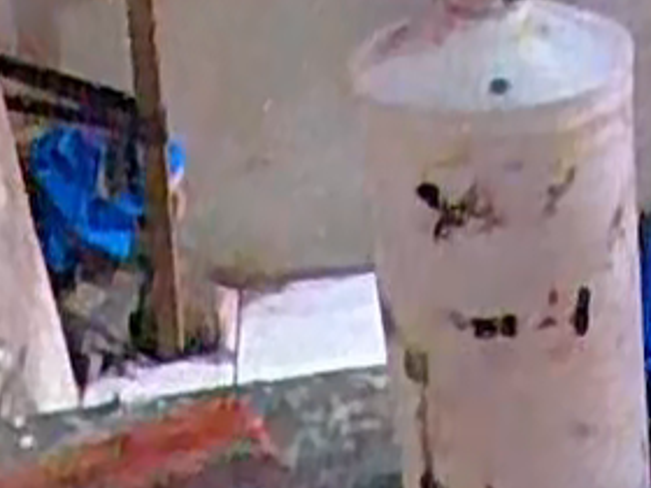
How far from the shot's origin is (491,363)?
0.485 m

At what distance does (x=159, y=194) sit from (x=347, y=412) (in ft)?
4.493

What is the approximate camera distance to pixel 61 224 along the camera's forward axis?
6.652 feet

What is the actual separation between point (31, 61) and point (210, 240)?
14.36 inches

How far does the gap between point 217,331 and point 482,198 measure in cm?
168.4

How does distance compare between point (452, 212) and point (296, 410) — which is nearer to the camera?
point (452, 212)

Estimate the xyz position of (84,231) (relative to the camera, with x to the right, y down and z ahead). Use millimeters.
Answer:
(-284, -15, 2048)

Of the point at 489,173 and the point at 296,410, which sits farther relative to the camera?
the point at 296,410

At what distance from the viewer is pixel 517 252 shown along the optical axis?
466mm

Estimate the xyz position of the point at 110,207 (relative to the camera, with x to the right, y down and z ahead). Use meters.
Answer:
(-0.253, -0.042, 2.038)

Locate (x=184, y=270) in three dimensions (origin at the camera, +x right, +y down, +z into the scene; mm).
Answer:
(-170, 33, 2084)

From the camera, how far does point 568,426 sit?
50.0 cm

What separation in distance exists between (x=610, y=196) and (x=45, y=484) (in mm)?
277

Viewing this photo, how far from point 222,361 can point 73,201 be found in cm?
29.9

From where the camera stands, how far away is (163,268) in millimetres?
2094

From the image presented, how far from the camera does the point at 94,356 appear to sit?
2106mm

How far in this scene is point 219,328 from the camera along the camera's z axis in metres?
2.115

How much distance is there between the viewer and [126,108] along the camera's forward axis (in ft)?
6.580

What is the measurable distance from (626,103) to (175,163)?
159.6 cm

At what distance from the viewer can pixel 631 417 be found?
505mm
